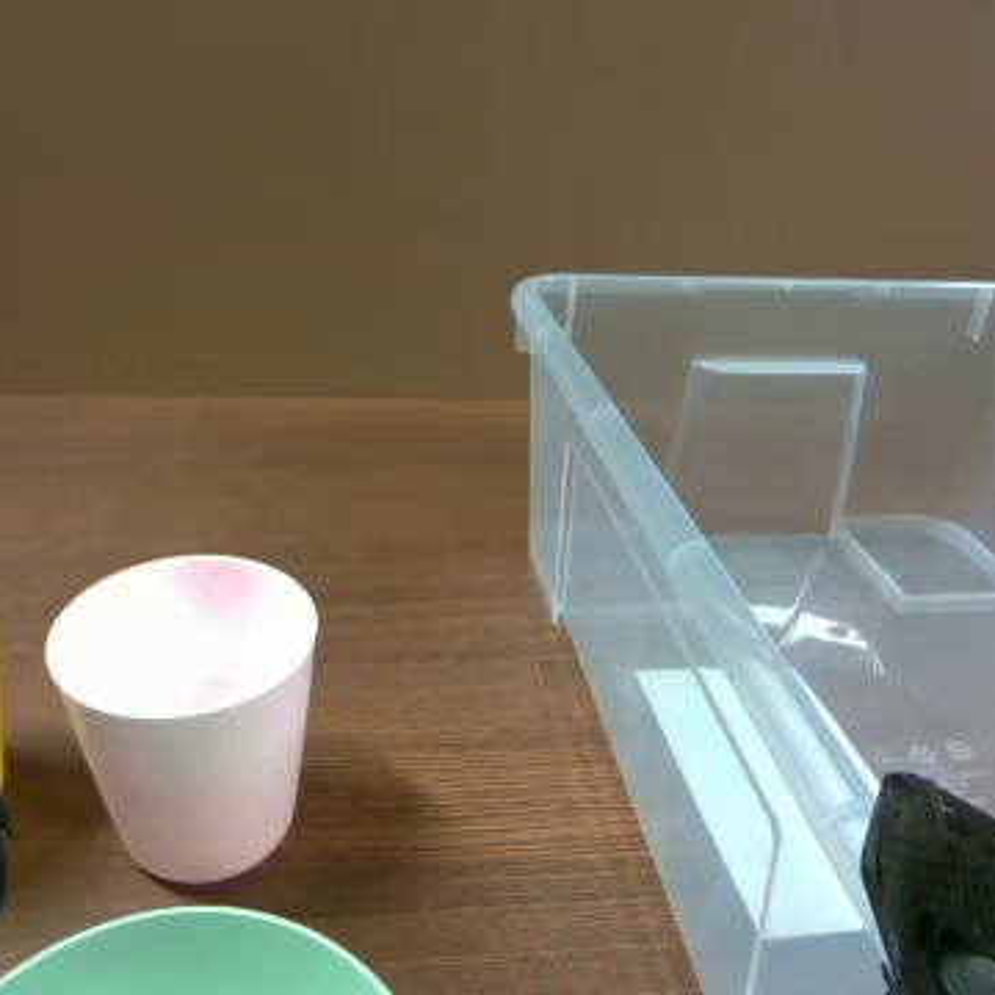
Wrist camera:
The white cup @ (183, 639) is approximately 2.5 in in width.
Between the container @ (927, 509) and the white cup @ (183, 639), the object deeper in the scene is the container.
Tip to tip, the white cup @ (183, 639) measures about 3.9 in.
